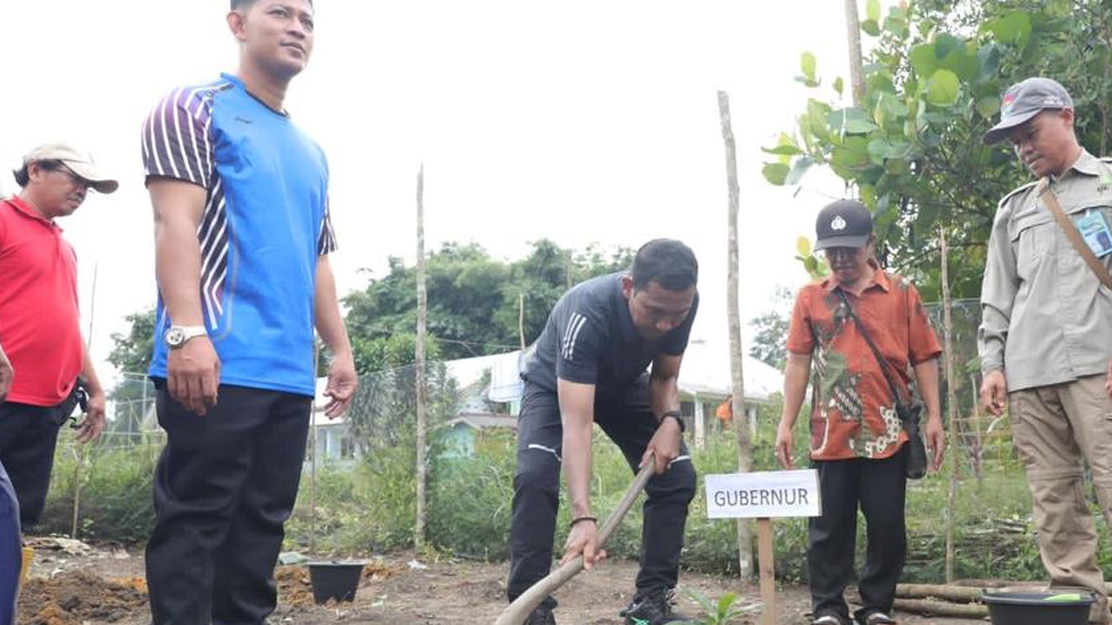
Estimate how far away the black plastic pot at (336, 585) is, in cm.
520.7
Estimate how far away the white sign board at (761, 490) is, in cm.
296.7
